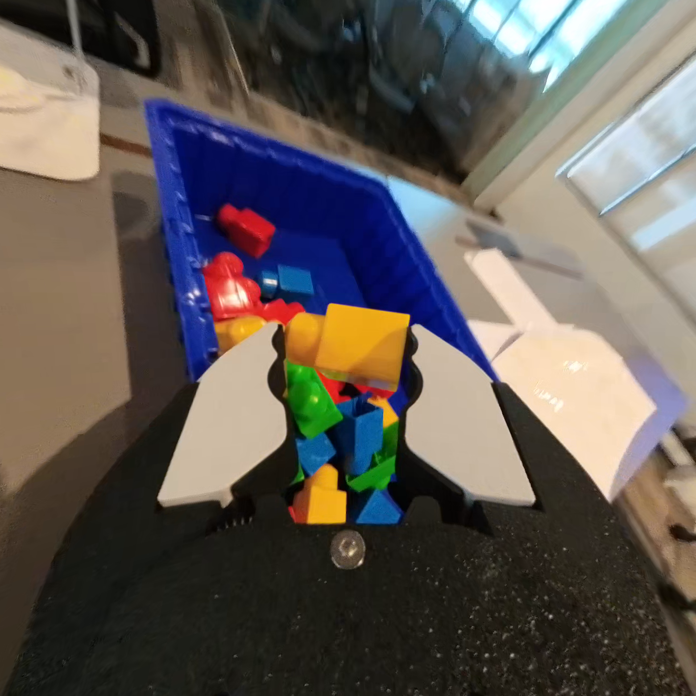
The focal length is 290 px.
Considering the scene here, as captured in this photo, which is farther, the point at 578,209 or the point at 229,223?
the point at 578,209

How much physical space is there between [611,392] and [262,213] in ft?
2.32

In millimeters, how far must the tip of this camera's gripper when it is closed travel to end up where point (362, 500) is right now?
166

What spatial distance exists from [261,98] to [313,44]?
50.6cm

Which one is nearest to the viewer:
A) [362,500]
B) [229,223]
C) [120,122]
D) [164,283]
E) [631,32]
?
[362,500]

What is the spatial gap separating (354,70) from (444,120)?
1.11 metres

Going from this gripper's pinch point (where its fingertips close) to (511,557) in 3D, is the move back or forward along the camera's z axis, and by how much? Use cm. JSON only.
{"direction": "back", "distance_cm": 9.5}

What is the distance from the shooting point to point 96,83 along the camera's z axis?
352mm

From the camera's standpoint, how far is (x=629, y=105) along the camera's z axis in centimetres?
280.7

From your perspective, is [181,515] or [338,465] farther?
[338,465]

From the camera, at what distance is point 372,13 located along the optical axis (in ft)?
8.40

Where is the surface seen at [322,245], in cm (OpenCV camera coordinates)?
(-3.7, -14.9, 42.2)

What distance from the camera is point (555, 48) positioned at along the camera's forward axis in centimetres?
315.8

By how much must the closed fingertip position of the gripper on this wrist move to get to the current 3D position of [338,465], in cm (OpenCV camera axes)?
(-0.8, 11.1, 10.8)

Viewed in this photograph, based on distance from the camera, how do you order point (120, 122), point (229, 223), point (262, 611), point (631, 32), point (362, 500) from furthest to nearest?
point (631, 32) → point (120, 122) → point (229, 223) → point (362, 500) → point (262, 611)

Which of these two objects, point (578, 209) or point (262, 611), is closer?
point (262, 611)

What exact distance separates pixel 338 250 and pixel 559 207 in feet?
12.95

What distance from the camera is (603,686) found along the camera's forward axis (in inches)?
1.42

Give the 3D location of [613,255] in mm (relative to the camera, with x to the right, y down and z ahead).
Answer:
(2654, -922, 2918)

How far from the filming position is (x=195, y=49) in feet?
6.75

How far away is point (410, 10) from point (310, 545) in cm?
386.8

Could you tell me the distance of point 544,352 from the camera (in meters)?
0.56

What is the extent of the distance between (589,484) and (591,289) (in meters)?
1.52

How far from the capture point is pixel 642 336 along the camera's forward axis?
9.065ft

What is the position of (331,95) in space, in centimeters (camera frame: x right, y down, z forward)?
(-15.3, -239.4, 277.3)

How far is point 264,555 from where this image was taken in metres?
0.05

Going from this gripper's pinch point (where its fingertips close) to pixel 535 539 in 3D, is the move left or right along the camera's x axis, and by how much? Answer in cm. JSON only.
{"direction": "right", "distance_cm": 3.5}
